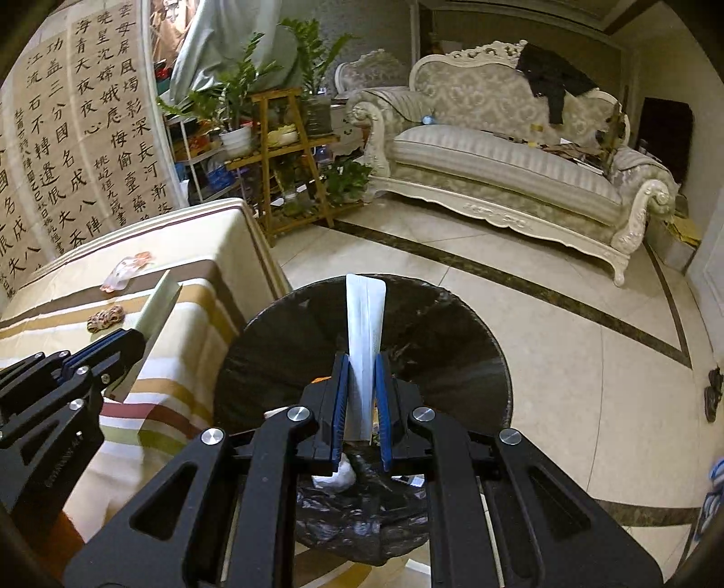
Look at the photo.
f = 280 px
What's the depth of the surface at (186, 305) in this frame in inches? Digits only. 8.0
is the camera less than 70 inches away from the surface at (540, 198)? yes
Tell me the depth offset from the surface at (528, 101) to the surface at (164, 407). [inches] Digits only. -43.0
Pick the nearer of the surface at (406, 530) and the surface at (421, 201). surface at (406, 530)
